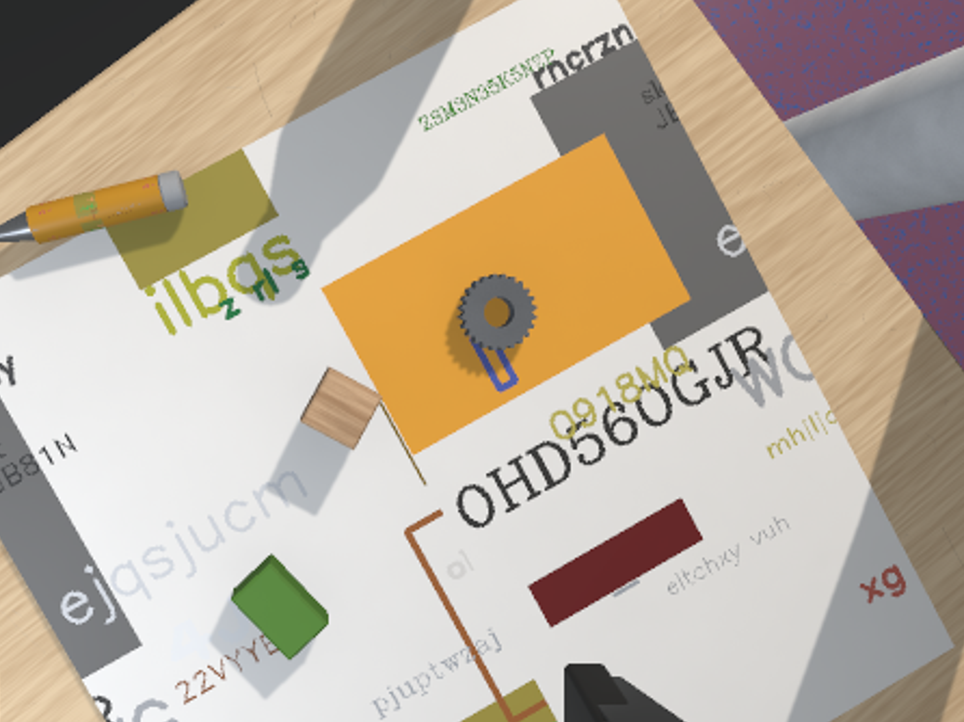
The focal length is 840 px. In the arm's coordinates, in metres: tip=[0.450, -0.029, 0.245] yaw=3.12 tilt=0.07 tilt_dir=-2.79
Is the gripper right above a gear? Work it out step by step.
Gear: pixel (511, 299)
Going straight down, the gripper lands at: (298, 422)
Gap right in the picture ≈ 0.108 m
Gap up in the picture ≈ 0.062 m
Picture right, in the arm's axes = (cos(yaw), sin(yaw)) = (cos(3.12), sin(3.12)) = (-1.000, 0.022)
Picture up, in the arm's axes = (-sin(yaw), cos(yaw)) = (-0.022, -1.000)
Move = gap right × picture right + gap up × picture up = 0.108 × (-1.000, 0.022) + 0.062 × (-0.022, -1.000) = (-0.109, -0.060) m
Goal = tip + move = (0.450, -0.029) + (-0.109, -0.060) = (0.341, -0.089) m
Distance to move = √((-0.109)² + (-0.060)²) = 0.124 m
Lined up (within 0.02 m)? 0.124 ≥ 0.02, so no
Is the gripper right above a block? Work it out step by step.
Block: pixel (340, 407)
Going straight down, the gripper lands at: (298, 422)
Gap right in the picture ≈ 0.021 m
Gap up in the picture ≈ 0.010 m
Picture right, in the arm's axes = (cos(yaw), sin(yaw)) = (cos(3.12), sin(3.12)) = (-1.000, 0.022)
Picture up, in the arm's axes = (-sin(yaw), cos(yaw)) = (-0.022, -1.000)
Move = gap right × picture right + gap up × picture up = 0.021 × (-1.000, 0.022) + 0.010 × (-0.022, -1.000) = (-0.021, -0.010) m
Goal = tip + move = (0.450, -0.029) + (-0.021, -0.010) = (0.429, -0.039) m
Distance to move = √((-0.021)² + (-0.010)²) = 0.023 m
Lined up (within 0.02 m)? 0.023 ≥ 0.02, so no
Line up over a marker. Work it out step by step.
Marker: pixel (94, 210)
Going straight down, the gripper lands at: (298, 422)
Gap right in the picture ≈ -0.096 m
Gap up in the picture ≈ 0.106 m
Picture right, in the arm's axes = (cos(yaw), sin(yaw)) = (cos(3.12), sin(3.12)) = (-1.000, 0.022)
Picture up, in the arm's axes = (-sin(yaw), cos(yaw)) = (-0.022, -1.000)
Move = gap right × picture right + gap up × picture up = -0.096 × (-1.000, 0.022) + 0.106 × (-0.022, -1.000) = (0.094, -0.108) m
Goal = tip + move = (0.450, -0.029) + (0.094, -0.108) = (0.544, -0.137) m
Distance to move = √(0.094² + (-0.108)²) = 0.143 m
Lined up already (within 0.02 m)? 0.143 ≥ 0.02, so no
